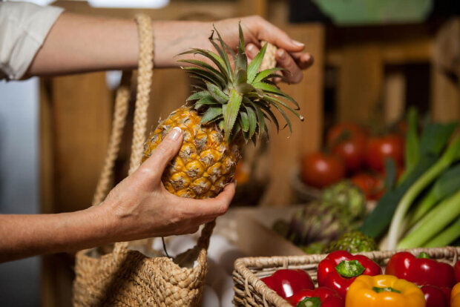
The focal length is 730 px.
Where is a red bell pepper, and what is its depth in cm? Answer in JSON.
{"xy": [421, 270], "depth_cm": 92.8}
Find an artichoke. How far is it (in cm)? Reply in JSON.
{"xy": [329, 216], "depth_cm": 125.8}
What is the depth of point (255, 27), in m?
1.04
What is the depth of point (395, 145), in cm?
158.0
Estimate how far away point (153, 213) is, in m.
0.88
